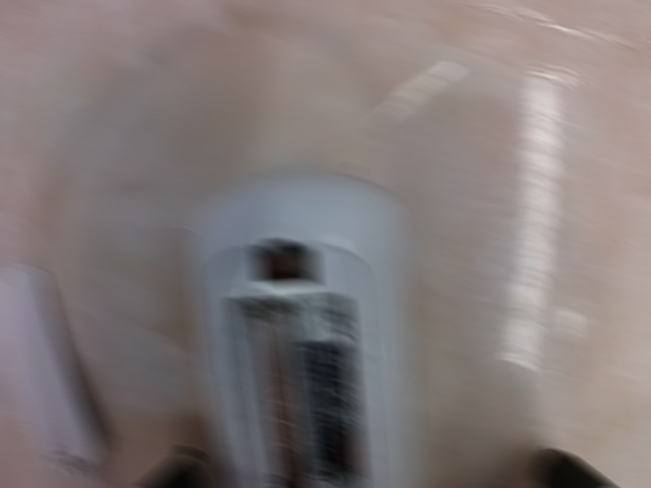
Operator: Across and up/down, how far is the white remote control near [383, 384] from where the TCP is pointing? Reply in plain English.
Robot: Move 0.002 m right and 0.034 m up.
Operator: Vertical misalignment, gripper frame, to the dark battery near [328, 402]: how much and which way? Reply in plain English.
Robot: I'd say 0.030 m up.
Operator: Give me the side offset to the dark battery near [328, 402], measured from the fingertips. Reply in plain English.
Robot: It comes to 0.009 m left.
